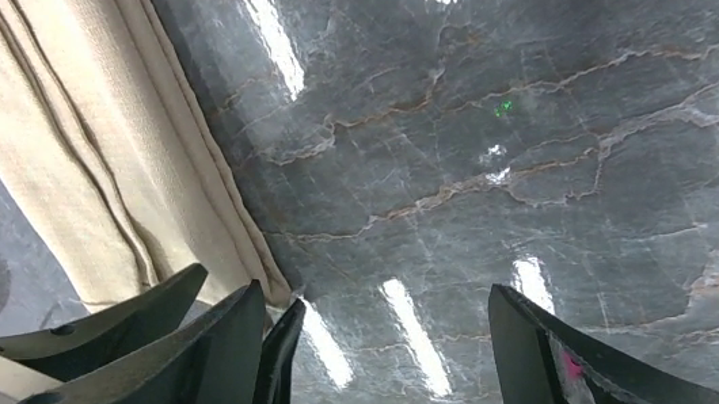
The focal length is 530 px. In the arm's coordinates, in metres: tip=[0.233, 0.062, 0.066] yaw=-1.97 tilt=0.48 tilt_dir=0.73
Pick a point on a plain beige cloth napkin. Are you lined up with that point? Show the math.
Plain beige cloth napkin: pixel (73, 98)
Going straight down, the gripper lands at: (445, 190)
Gap right in the picture ≈ -0.177 m
Gap up in the picture ≈ 0.005 m
Picture right, in the arm's axes = (cos(yaw), sin(yaw)) = (cos(-1.97), sin(-1.97)) = (-0.389, -0.921)
Picture up, in the arm's axes = (-sin(yaw), cos(yaw)) = (0.921, -0.389)
Move = gap right × picture right + gap up × picture up = -0.177 × (-0.389, -0.921) + 0.005 × (0.921, -0.389) = (0.073, 0.161) m
Target = tip + move = (0.233, 0.062) + (0.073, 0.161) = (0.306, 0.223) m
Length of the move = √(0.073² + 0.161²) = 0.177 m
Lined up (within 0.02 m)? 0.177 ≥ 0.02, so no
